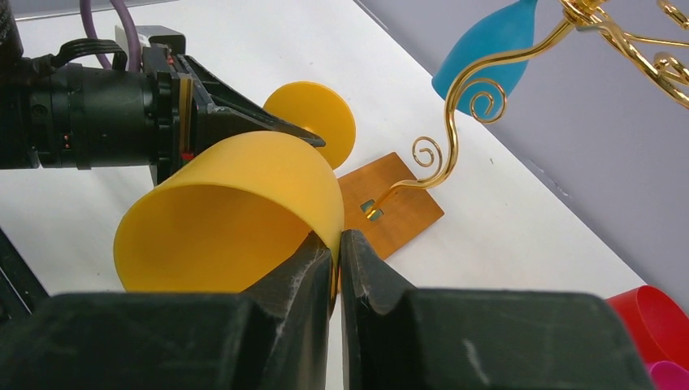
Check whether the surface at (253, 294) lies at a greater depth than the surface at (184, 251). (Y/N)
N
the surface at (148, 135) further from lens than the surface at (568, 351)
(Y/N)
Y
What's the distance from my viewpoint to the surface at (82, 346)? Reply in plain English.
It's 3.1cm away.
I'm wondering how far the surface at (251, 231) is from the surface at (62, 88). Reply in plain English.
My estimate is 12.3cm.
From the viewpoint of this shot, is the surface at (251, 231) under 8cm away? (Y/N)
N
